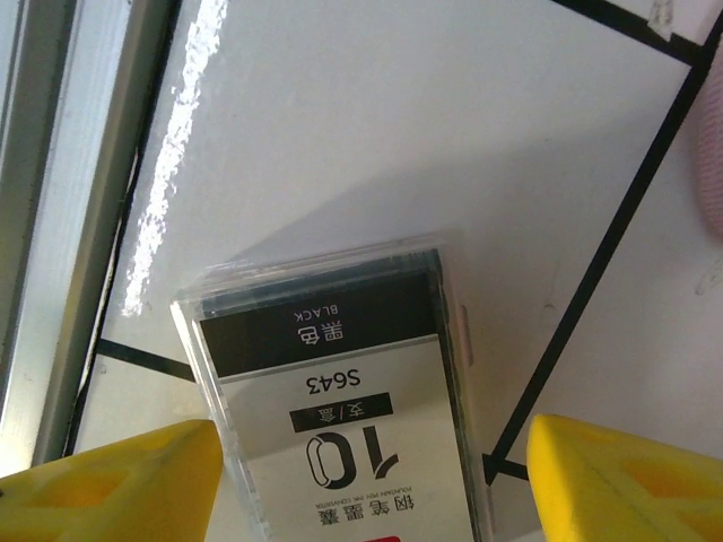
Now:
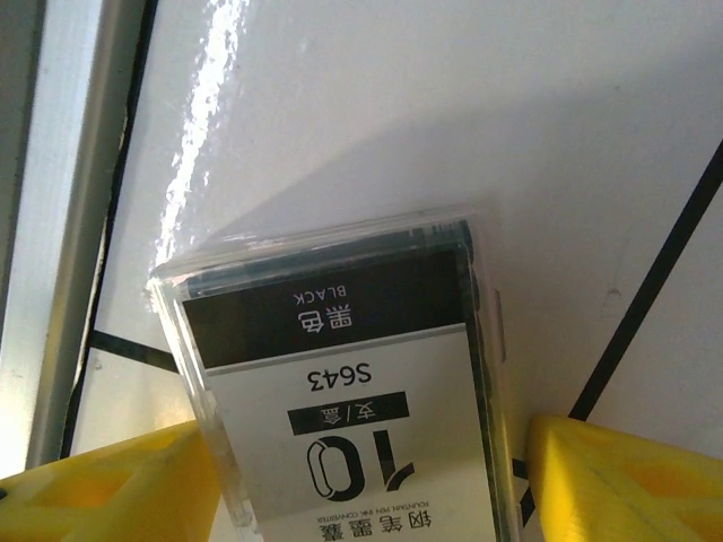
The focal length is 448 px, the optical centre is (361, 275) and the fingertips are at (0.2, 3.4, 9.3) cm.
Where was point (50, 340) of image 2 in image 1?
[60, 347]
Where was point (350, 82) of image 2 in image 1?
[332, 133]
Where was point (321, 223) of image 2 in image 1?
[315, 250]
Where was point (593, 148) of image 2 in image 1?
[531, 189]
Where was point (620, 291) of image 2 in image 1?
[554, 305]
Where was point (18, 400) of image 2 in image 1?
[28, 401]
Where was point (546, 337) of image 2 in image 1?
[497, 343]
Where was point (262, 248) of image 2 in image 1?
[267, 275]
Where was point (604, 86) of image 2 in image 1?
[538, 139]
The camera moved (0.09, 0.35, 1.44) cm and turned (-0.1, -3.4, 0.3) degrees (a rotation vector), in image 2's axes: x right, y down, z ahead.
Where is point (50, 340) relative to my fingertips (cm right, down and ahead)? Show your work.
Same point in image 1: (60, 347)
Lens distortion: small
Without the rotation = (60, 347) rotated by (0.1, 3.4, -0.3) degrees = (98, 345)
Disparity in x = 98 - 50 = 48 px
Pixels from centre = 98 - 361 = -263 px
Depth = (focal length × move right - pixels from centre × move ahead) / disparity = (448 × 0.09 - (-263) × 1.44) / 48 = (40.32 - (-378.72)) / 48 = 419.04 / 48 = 8.7 cm
Right of the camera = (x - centre x) × depth / focal length = (50 - 361) × 8.7 / 448 = -6.0 cm
Down from the camera = (y - centre y) × depth / focal length = (340 - 275) × 8.7 / 448 = 1.3 cm
Offset = (right, down, depth) - fingertips = (-6.0, 1.3, 8.7) - (0.2, 3.4, 9.3) = (-6.2, -2.1, -0.6) cm
If I closed now, would that point be between the fingertips? no
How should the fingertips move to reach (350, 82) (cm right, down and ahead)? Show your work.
Same point in image 1: (332, 133)
Lens distortion: small
Without the rotation = (332, 133) rotated by (0.1, 3.4, -0.3) degrees = (358, 133)
Disparity in y = 133 - 82 = 51 px
Pixels from centre = 133 - 275 = -142 px
Depth = (focal length × move down - pixels from centre × move ahead) / disparity = (448 × 0.35 - (-142) × 1.44) / 51 = (156.8 - (-204.48)) / 51 = 361.28 / 51 = 7.1 cm
Right of the camera = (x - centre x) × depth / focal length = (350 - 361) × 7.1 / 448 = -0.2 cm
Down from the camera = (y - centre y) × depth / focal length = (82 - 275) × 7.1 / 448 = -3.1 cm
Offset = (right, down, depth) - fingertips = (-0.2, -3.1, 7.1) - (0.2, 3.4, 9.3) = (-0.4, -6.5, -2.2) cm
If I closed now, would that point be between the fingertips? no
